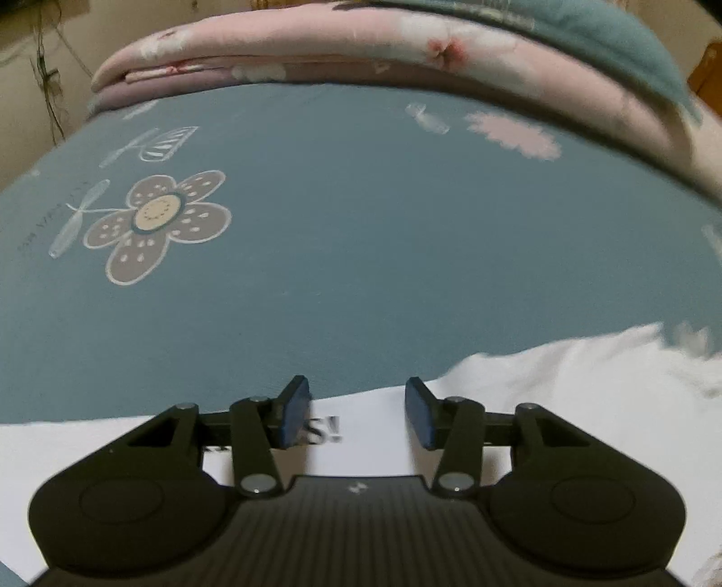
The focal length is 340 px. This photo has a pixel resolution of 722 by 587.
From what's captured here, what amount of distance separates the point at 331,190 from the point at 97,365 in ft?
0.78

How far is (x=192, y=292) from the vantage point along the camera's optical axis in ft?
0.70

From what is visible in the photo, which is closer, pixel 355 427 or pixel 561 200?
pixel 355 427

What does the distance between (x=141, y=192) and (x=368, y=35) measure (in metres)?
0.45

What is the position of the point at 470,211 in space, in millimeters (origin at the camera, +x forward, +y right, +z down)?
(272, 98, -81)

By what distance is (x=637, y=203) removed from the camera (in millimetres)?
313

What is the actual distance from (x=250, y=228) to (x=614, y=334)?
11.45 inches

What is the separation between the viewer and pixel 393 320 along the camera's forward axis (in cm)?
20.1

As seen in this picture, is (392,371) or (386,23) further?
(386,23)

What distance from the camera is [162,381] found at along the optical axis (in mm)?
172

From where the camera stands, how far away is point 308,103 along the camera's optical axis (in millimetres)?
454

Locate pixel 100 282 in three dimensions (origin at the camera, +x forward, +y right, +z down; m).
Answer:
(0.221, -0.215, -0.019)

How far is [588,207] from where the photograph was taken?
29.2 cm

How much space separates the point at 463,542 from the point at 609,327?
0.22 metres

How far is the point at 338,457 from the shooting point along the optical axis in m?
0.14

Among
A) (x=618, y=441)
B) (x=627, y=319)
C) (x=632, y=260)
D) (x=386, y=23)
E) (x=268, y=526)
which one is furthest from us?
(x=386, y=23)

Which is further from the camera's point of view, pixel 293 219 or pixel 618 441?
pixel 293 219

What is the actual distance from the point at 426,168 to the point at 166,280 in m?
0.26

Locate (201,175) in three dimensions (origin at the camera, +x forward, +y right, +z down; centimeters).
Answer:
(31.4, -16.7, -13.9)

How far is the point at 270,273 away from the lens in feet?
0.74

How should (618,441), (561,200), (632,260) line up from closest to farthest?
1. (618,441)
2. (632,260)
3. (561,200)

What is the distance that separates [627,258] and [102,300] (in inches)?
18.19

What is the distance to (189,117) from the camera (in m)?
0.45
